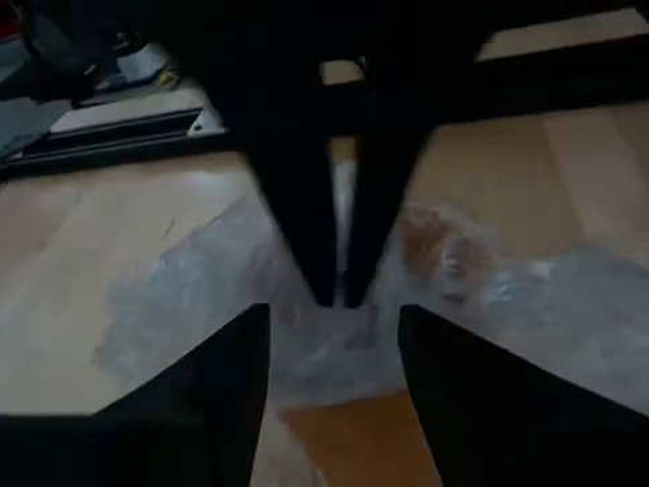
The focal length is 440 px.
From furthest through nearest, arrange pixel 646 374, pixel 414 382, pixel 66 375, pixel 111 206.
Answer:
pixel 111 206 > pixel 66 375 > pixel 646 374 > pixel 414 382

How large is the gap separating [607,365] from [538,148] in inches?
6.81

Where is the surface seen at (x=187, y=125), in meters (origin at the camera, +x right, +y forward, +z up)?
(-0.150, 0.467, 0.129)

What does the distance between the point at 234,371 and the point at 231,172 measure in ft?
1.156

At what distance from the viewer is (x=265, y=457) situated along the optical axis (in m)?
0.206

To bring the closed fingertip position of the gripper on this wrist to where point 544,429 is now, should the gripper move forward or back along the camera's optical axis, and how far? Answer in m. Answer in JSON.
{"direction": "back", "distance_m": 0.053}

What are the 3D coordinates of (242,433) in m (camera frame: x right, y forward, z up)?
(-0.014, 0.074, -0.033)

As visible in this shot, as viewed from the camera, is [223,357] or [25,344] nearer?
[223,357]

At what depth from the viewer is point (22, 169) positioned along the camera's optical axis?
1.657 ft

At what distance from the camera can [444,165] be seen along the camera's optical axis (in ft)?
1.088

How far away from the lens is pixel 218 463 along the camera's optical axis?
0.061m

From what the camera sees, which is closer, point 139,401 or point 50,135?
point 139,401

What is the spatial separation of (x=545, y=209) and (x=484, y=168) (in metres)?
0.054

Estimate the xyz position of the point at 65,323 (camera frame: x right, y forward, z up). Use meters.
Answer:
(-0.189, 0.305, -0.059)

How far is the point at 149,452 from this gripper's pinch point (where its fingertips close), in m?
0.074

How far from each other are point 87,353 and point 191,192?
6.71 inches

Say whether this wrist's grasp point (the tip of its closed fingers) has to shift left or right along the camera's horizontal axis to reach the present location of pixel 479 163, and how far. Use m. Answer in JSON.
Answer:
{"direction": "right", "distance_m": 0.109}

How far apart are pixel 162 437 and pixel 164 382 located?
0.079 ft

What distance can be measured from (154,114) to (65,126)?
0.175 m

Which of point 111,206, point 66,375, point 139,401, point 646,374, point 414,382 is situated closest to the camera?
point 139,401

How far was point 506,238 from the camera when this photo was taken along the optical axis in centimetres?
26.9

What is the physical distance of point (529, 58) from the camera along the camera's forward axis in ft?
1.184

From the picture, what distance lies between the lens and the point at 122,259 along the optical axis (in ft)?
1.137

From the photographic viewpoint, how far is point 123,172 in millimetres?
456

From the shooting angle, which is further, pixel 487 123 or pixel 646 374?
pixel 487 123

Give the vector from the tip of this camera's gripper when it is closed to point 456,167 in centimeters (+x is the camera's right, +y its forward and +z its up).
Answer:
(9.3, 21.8, 7.6)

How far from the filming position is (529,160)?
1.020 ft
